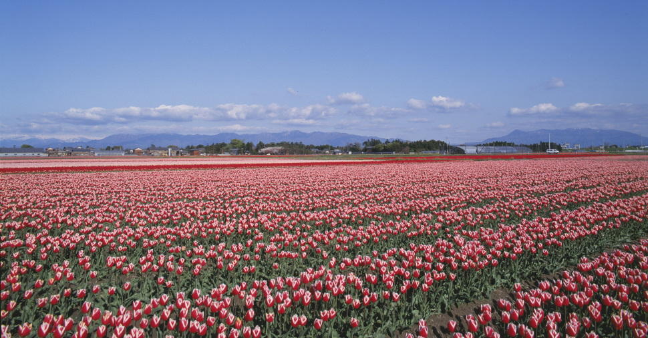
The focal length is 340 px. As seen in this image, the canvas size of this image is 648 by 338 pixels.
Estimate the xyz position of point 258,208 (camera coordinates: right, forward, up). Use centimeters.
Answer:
(-198, 1024, -120)

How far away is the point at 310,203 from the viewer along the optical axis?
11258 millimetres

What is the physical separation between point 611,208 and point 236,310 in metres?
10.1

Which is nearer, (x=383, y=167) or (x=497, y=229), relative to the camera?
(x=497, y=229)

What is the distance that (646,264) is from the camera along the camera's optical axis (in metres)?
5.26

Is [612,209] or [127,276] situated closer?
[127,276]

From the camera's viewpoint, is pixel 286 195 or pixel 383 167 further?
pixel 383 167

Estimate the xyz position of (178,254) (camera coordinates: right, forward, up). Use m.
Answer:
(-2.76, 6.46, -1.63)

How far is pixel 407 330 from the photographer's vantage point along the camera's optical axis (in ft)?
13.8

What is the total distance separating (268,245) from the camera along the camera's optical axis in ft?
22.1

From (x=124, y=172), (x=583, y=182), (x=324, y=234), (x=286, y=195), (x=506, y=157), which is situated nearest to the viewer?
(x=324, y=234)

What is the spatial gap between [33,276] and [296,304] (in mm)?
4248

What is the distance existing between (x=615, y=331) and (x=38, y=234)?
9.39 meters

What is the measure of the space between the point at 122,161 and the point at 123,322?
52.6m

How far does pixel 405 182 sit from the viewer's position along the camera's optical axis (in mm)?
17219

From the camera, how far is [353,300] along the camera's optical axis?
13.4 ft

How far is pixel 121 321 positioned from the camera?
10.7ft

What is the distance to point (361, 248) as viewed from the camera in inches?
266

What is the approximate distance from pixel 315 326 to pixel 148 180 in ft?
58.6

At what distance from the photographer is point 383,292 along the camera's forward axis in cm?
435

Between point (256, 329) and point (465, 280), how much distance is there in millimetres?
3462

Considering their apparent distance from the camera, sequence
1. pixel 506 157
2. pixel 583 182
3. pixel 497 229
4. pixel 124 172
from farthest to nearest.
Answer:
pixel 506 157, pixel 124 172, pixel 583 182, pixel 497 229

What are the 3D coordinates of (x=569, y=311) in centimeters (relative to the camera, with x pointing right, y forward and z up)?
(317, 439, -184)
